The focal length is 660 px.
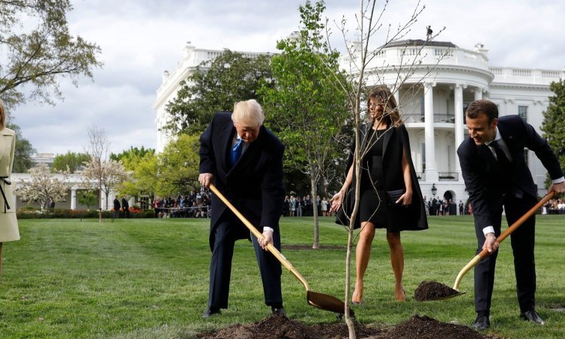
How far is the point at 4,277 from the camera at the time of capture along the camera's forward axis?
29.6ft

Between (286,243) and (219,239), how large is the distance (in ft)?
36.3

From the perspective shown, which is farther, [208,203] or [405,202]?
[208,203]

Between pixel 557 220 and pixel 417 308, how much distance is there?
98.3ft

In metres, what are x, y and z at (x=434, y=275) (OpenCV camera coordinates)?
(2.12, 1.48, 9.14)

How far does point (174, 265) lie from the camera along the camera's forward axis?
1102 cm

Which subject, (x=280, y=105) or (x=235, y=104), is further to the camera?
(x=280, y=105)

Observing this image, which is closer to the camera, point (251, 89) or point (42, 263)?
point (42, 263)

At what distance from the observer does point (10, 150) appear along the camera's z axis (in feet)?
19.6

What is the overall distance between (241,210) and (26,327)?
6.44 feet

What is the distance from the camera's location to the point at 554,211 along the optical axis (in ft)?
164

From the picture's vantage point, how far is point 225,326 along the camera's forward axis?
5143 mm

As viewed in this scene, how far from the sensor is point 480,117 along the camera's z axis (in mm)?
4975

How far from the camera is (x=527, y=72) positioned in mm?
62859

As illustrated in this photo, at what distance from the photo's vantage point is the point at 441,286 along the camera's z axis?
5966mm

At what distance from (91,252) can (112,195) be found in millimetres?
62354

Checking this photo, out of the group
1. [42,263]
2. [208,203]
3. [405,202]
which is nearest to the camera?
[405,202]

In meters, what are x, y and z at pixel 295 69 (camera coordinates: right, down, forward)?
(0.32, -2.43, 16.09)

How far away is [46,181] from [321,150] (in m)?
44.8

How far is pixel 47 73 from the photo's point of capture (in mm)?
20333

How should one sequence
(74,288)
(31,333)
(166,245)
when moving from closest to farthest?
(31,333) < (74,288) < (166,245)

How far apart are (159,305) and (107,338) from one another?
5.52ft

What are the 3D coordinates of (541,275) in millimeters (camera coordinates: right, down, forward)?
(3545, 1457, 8939)
